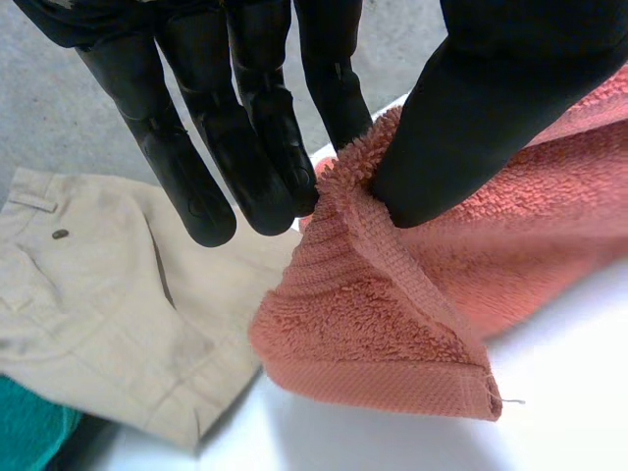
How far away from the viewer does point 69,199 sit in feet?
1.627

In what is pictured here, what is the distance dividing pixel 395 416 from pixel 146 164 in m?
0.514

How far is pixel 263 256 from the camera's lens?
292 mm

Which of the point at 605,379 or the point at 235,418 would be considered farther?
the point at 235,418

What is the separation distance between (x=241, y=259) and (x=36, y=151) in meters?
0.414

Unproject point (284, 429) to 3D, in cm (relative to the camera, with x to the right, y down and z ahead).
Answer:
(-1.8, 10.9, 22.0)

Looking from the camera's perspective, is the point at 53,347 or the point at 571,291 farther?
the point at 53,347

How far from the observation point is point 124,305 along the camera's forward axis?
0.265 m

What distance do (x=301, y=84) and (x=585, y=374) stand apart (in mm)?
546

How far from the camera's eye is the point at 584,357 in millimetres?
174

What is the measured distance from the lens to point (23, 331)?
9.97 inches

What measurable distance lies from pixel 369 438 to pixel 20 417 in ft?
0.675

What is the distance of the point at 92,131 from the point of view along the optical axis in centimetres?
53.2

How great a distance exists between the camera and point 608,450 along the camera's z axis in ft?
0.474

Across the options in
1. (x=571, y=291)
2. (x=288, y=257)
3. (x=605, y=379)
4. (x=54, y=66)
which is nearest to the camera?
(x=605, y=379)

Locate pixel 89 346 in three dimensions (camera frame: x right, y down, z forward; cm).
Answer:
(-14.4, 6.9, 24.4)

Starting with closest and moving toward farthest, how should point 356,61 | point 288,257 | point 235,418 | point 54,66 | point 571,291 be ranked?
point 571,291
point 235,418
point 288,257
point 54,66
point 356,61

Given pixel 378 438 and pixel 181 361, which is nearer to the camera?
pixel 378 438

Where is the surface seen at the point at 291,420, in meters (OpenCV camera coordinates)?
(-0.013, 0.105, 0.222)

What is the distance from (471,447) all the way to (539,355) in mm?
56

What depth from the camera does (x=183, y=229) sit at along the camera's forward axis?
33.3 centimetres

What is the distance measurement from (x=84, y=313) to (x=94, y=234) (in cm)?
15.1

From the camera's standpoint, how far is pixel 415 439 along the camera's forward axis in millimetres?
179
